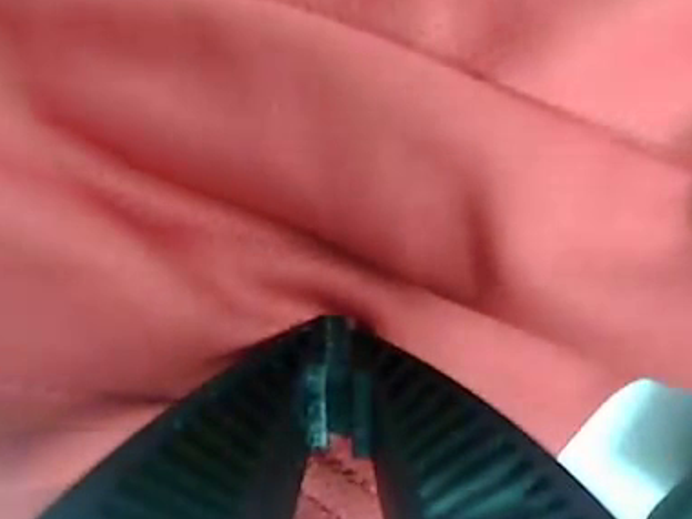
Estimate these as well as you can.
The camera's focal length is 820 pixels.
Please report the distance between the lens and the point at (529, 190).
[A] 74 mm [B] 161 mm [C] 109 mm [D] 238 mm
C
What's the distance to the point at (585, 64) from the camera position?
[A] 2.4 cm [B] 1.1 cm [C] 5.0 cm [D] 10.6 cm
D
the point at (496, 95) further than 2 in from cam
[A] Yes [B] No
A
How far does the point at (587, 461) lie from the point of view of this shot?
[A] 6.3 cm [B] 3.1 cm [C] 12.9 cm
C
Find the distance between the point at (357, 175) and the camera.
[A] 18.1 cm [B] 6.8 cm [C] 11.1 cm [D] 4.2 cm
C
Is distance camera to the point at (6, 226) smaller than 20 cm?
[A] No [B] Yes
B
